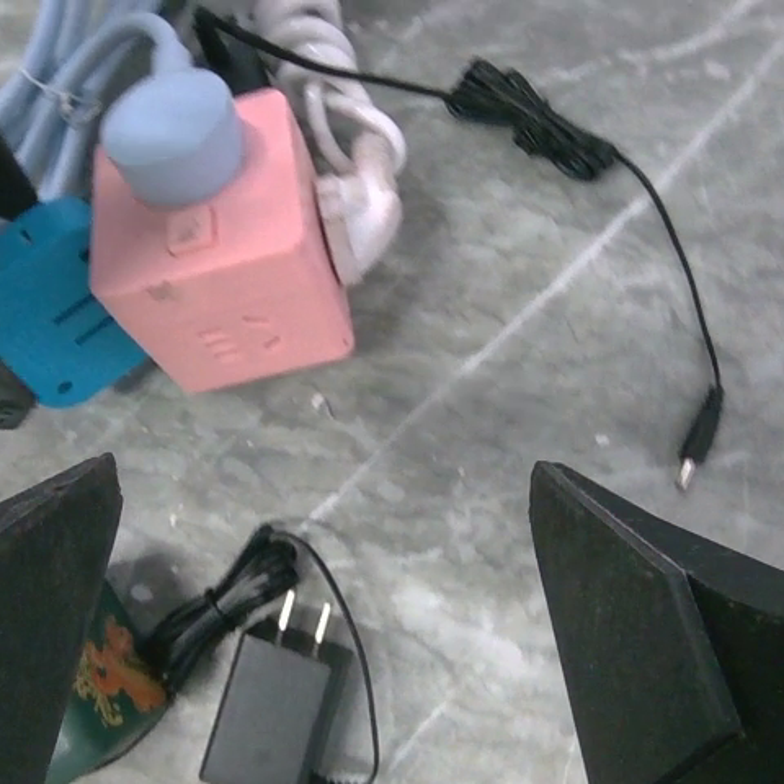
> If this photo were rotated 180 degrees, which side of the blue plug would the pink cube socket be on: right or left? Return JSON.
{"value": "left"}
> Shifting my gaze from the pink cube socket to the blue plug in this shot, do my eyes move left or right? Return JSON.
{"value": "left"}
